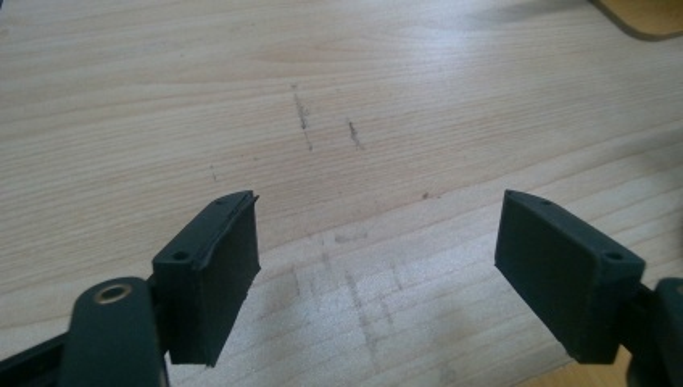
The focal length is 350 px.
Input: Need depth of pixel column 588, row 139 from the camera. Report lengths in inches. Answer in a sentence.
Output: It's roughly 6.3in from the lens.
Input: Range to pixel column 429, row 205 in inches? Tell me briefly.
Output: Maybe 5.6in.
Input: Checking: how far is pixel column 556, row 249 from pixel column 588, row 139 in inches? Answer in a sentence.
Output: The distance is about 4.4in.
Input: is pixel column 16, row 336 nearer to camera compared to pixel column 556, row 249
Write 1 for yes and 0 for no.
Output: 0
